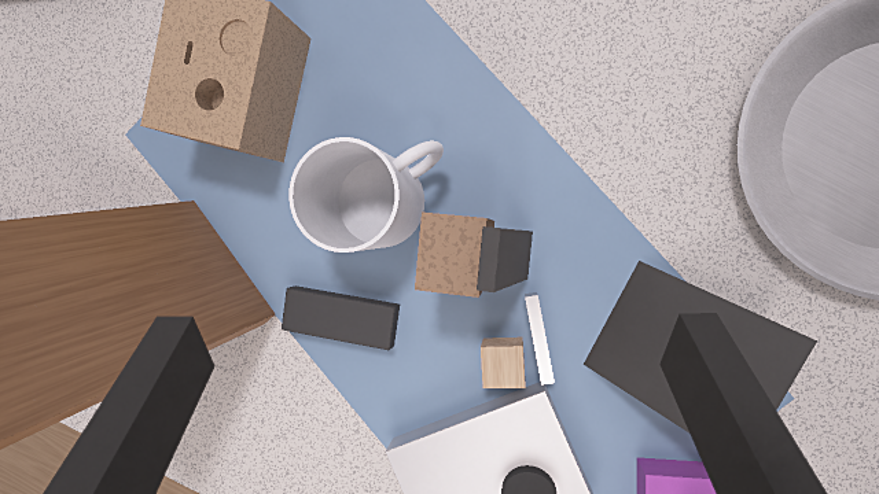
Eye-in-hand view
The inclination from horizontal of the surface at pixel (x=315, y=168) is 90 degrees.
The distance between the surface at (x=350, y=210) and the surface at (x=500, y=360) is 19.2 centimetres.
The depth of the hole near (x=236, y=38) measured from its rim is 0.3 centimetres.
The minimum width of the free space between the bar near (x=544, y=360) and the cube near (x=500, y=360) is 0.9 centimetres.
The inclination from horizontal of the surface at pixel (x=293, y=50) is 90 degrees.
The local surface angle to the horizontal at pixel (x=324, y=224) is 90 degrees.
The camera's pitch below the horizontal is 81 degrees.
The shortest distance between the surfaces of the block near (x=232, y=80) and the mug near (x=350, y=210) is 6.1 centimetres.
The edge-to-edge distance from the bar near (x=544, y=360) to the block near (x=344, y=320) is 11.5 centimetres.
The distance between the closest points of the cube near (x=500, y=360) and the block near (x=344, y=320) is 8.1 centimetres.
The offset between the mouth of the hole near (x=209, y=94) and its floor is 2.3 centimetres.
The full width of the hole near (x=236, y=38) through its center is 2.9 centimetres.
